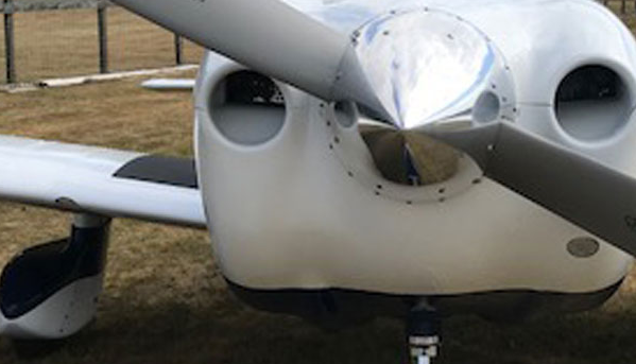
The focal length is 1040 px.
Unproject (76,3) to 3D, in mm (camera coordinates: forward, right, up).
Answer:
(19054, -4195, 3127)

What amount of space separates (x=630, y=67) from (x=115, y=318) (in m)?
3.60

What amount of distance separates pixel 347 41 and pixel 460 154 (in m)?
0.40

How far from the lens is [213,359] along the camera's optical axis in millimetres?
4983

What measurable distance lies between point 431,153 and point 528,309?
3.22ft

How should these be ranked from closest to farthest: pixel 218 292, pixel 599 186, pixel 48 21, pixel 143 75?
pixel 599 186, pixel 218 292, pixel 143 75, pixel 48 21

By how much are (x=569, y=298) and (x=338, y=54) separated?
119 cm

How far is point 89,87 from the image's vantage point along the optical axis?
15586 mm

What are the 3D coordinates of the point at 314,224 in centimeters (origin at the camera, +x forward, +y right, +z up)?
(290, -1, -12)

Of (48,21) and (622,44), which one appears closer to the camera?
(622,44)

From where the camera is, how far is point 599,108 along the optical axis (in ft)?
9.36

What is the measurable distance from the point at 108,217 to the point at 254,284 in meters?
1.85

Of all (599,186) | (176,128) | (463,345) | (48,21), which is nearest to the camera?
(599,186)

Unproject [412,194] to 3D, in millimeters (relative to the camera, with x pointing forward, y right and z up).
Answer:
(2755, 252, -34)

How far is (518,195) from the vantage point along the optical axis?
277cm

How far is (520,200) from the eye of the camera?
111 inches

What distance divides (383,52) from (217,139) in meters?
0.66

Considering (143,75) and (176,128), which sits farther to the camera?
(143,75)

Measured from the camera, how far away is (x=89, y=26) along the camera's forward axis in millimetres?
28839

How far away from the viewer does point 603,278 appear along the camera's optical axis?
10.3ft

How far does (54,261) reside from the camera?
5.23 meters

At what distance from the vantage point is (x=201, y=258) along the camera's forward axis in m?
6.78

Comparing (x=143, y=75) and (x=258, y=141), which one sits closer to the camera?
(x=258, y=141)
